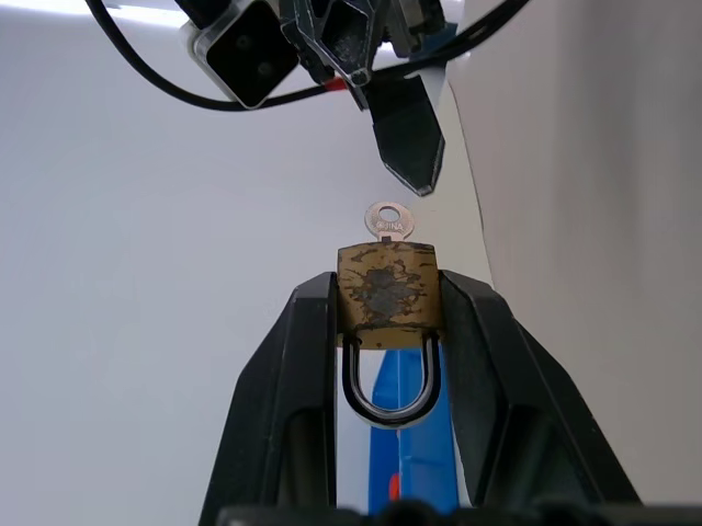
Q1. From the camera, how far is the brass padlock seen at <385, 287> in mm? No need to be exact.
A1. 94

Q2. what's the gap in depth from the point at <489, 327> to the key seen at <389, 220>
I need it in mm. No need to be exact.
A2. 40

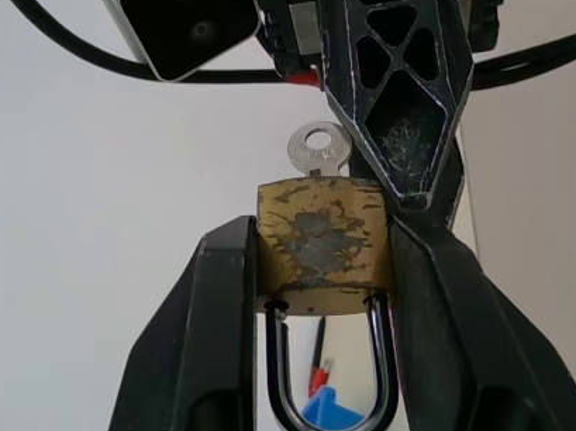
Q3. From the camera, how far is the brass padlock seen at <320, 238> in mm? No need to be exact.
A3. 95

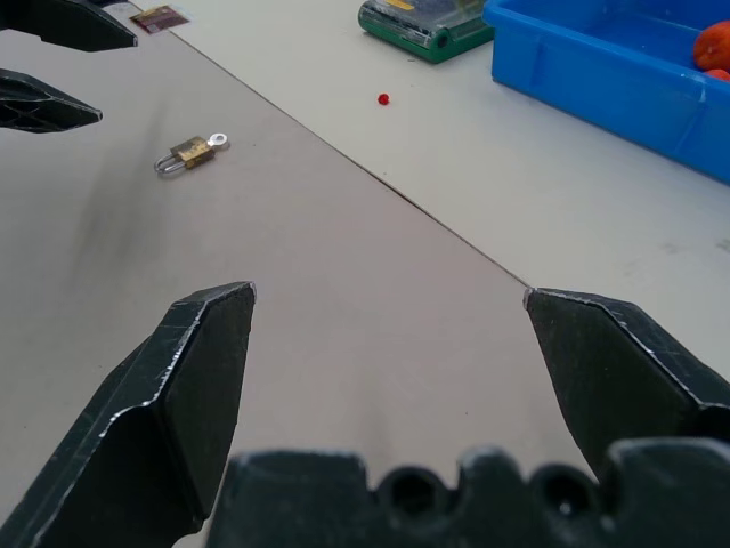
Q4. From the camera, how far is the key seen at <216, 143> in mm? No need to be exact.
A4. 350

